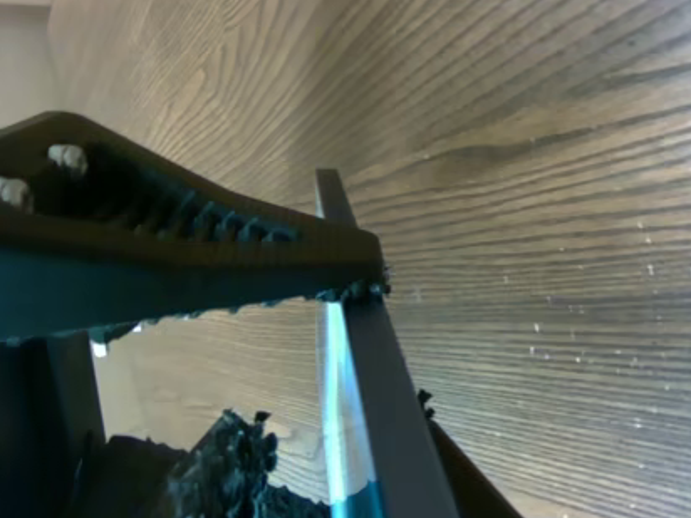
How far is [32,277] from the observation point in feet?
0.240

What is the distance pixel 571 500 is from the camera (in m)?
0.229

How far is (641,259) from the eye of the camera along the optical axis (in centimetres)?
18.2

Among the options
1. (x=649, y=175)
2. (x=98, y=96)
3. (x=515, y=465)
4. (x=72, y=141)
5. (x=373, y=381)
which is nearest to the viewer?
(x=373, y=381)

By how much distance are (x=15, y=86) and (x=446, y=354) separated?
0.793 metres

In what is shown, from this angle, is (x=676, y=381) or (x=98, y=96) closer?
(x=676, y=381)

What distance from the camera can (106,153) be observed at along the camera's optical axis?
4.23 inches

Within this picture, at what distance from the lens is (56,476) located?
139 millimetres

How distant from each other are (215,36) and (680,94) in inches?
12.16

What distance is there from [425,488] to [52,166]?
0.083 m

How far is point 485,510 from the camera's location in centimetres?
6.3

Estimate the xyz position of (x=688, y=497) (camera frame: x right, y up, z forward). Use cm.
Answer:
(11.7, -8.2, 18.9)

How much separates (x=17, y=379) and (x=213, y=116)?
1.039 feet

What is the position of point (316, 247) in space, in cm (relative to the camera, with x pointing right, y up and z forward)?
(-0.5, 0.2, 9.6)

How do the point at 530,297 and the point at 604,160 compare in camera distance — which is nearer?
the point at 604,160

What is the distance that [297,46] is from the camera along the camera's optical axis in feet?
1.001

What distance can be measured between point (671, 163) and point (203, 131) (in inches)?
13.54

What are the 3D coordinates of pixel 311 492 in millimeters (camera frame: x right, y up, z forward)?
(-27, -180, 424)

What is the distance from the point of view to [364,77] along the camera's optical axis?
0.267 m

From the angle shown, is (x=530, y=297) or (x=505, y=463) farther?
(x=505, y=463)

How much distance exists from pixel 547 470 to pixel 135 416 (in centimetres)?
69.9

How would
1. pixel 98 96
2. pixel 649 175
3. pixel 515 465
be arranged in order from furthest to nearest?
pixel 98 96 → pixel 515 465 → pixel 649 175

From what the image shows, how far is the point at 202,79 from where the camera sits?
0.410m
